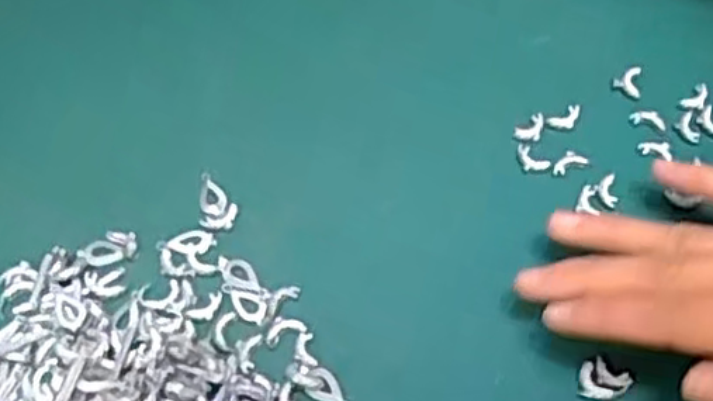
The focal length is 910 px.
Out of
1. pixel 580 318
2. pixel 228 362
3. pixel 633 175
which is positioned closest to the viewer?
pixel 580 318

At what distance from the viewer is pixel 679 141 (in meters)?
0.34

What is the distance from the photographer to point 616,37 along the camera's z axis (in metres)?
0.37

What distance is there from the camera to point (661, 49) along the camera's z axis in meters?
0.36

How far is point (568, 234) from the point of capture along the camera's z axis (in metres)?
0.30

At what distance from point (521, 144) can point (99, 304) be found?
0.537 ft

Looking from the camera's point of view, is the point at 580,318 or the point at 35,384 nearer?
the point at 580,318

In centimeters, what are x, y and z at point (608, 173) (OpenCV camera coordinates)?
(9.5, -1.0, 33.8)

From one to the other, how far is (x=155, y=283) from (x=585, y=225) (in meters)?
0.15

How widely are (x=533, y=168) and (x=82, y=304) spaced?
0.17 metres

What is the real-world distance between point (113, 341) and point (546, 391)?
5.74 inches

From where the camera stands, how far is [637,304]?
272 mm

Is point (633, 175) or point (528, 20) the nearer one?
point (633, 175)

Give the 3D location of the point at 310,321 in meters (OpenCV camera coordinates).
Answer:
(-0.016, 0.042, 0.315)

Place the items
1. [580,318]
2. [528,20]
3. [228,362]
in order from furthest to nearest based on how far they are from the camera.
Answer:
[528,20]
[228,362]
[580,318]

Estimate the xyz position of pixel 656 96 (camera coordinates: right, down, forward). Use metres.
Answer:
(0.118, -0.041, 0.354)

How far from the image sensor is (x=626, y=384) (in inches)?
11.42

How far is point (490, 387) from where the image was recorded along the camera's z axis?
0.982 ft

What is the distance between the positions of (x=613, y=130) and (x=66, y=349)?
8.44 inches

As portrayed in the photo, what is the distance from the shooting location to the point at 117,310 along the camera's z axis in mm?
321

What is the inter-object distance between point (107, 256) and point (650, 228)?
0.19 meters

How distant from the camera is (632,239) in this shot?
293 mm
